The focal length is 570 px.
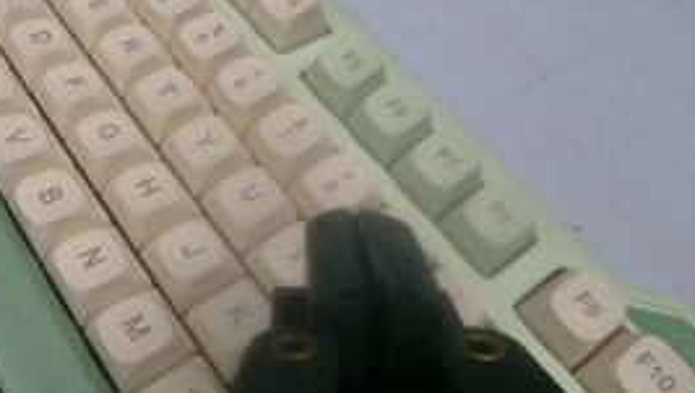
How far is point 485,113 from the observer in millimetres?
216

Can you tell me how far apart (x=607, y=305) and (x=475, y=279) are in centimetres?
2.9

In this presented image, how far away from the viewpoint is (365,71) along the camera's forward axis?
0.155 m

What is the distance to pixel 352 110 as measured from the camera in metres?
0.155

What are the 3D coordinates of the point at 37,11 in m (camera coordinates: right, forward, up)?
(-0.085, 0.153, 0.051)

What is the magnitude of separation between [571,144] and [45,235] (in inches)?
7.08

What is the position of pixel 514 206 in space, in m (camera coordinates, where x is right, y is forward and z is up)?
(0.040, 0.140, -0.003)

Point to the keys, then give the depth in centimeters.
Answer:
(147,196), 12.8 centimeters

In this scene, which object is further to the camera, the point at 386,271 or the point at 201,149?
the point at 201,149

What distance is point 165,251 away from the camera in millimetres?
121

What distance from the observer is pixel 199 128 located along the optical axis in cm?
14.0

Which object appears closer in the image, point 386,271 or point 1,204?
point 386,271

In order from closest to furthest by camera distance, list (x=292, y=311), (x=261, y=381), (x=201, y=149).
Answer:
1. (x=261, y=381)
2. (x=292, y=311)
3. (x=201, y=149)

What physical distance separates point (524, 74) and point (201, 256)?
16.3 centimetres

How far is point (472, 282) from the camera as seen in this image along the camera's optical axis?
13.5 cm

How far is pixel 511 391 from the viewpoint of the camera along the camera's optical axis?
0.065m

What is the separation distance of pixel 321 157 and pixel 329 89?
24 mm

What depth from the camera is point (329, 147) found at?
5.62 inches
